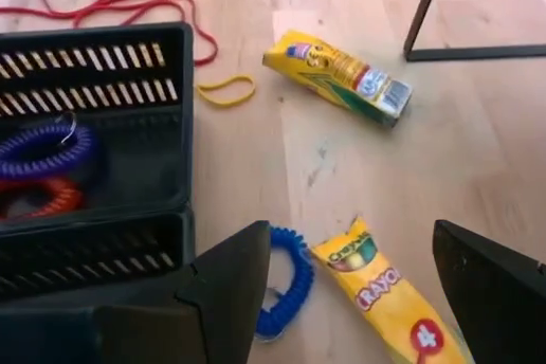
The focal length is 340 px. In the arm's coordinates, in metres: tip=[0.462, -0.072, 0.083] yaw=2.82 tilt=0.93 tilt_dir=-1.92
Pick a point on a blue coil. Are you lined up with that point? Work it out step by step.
Blue coil: at (285, 279)
Going straight down, the gripper lands at: (336, 279)
Offset right in the image: about -0.024 m
Offset up in the image: about 0.006 m
Image right, in the arm's axes = (cos(yaw), sin(yaw)) = (cos(2.82), sin(2.82)) = (-0.949, 0.316)
Image up, in the arm's axes = (-sin(yaw), cos(yaw)) = (-0.316, -0.949)
Move = offset right * image right + offset up * image up = -0.024 * (-0.949, 0.316) + 0.006 * (-0.316, -0.949) = (0.021, -0.013) m
New position = tip + move = (0.462, -0.072) + (0.021, -0.013) = (0.483, -0.085) m
Length of the move = sqrt(0.021^2 + (-0.013)^2) = 0.025 m
Lined up (within 0.02 m)? 0.025 >= 0.02, so no
